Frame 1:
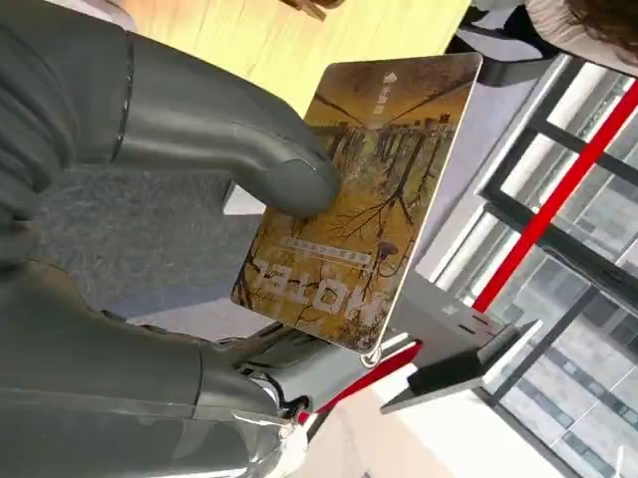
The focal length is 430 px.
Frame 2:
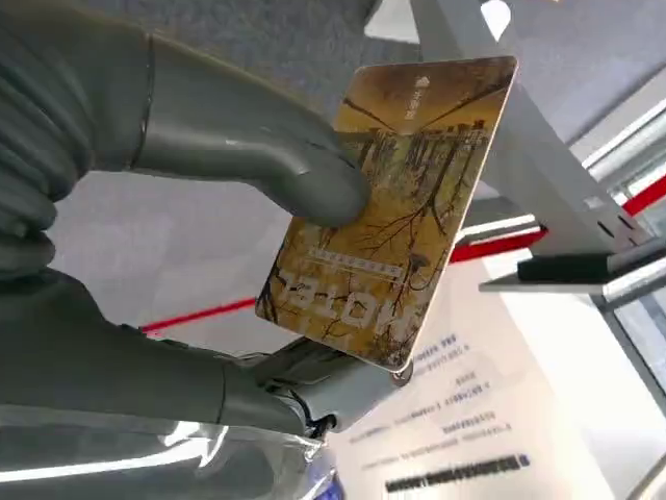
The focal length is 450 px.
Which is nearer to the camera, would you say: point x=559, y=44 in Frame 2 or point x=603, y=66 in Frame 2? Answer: point x=559, y=44 in Frame 2
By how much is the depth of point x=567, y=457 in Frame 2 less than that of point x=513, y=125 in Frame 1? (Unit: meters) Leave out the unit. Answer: 0.57
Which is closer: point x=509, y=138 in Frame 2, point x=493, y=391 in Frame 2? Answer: point x=509, y=138 in Frame 2
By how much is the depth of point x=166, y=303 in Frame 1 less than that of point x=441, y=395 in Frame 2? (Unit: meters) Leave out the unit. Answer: 1.55
